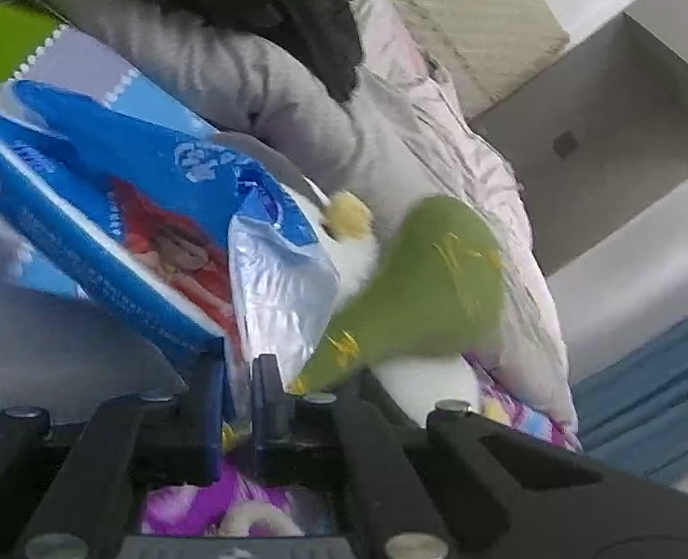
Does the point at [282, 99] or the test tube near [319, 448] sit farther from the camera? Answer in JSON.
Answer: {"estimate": null}
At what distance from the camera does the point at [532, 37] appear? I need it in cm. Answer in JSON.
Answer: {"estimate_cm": 187.9}
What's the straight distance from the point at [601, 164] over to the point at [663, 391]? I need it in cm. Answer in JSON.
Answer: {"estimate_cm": 97.6}
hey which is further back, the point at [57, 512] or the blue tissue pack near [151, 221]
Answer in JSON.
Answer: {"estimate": "blue tissue pack near [151, 221]"}
